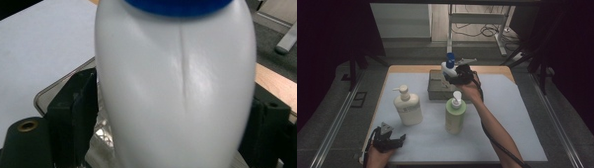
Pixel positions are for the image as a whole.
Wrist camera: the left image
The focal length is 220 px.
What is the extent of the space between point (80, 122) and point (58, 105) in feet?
0.033

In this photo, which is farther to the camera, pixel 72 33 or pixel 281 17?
pixel 281 17

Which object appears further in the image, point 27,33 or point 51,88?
point 27,33

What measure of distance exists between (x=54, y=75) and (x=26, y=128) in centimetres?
25.9

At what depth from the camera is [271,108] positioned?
73mm

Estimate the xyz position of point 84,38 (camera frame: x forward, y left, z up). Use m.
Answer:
(0.351, 0.108, 0.077)

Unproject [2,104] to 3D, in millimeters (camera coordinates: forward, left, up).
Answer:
(272, 191, -27)

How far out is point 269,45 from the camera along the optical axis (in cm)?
127.2

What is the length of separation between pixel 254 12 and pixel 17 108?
1573mm

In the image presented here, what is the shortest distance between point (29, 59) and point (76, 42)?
7.7 centimetres

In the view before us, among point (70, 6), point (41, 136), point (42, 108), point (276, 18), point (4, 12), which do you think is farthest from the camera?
point (276, 18)

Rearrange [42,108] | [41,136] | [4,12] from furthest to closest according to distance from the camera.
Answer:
[4,12] > [42,108] > [41,136]

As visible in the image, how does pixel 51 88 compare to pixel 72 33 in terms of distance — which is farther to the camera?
pixel 72 33

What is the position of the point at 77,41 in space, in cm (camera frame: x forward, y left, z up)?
(34.6, 11.8, 7.1)

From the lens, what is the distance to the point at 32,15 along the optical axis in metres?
0.382

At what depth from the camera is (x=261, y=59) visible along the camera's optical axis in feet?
3.958

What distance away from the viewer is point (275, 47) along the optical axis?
123.5 cm

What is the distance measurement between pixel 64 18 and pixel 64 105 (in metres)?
0.359

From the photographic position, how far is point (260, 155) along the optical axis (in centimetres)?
7.8

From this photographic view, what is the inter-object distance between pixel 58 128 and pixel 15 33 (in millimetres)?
359

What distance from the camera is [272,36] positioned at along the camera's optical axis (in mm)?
1321

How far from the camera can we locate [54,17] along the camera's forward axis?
38.0cm

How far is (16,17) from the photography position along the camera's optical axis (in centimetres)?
37.6
